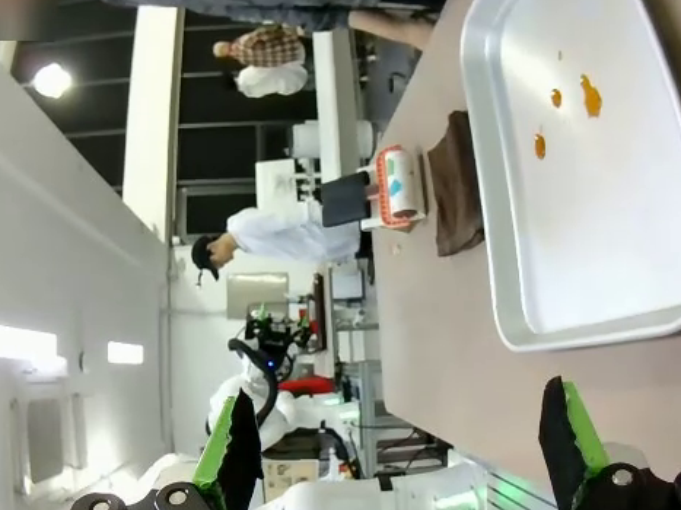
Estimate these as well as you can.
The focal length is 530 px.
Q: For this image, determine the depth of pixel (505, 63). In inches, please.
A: Approx. 19.9 in.
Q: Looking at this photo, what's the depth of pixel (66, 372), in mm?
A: Approx. 3096 mm.
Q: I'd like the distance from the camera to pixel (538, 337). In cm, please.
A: Approx. 44.3 cm.
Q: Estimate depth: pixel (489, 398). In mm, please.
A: Approx. 588 mm.
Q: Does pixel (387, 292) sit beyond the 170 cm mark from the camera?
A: No.
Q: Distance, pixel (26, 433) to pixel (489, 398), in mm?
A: Approx. 2781 mm.
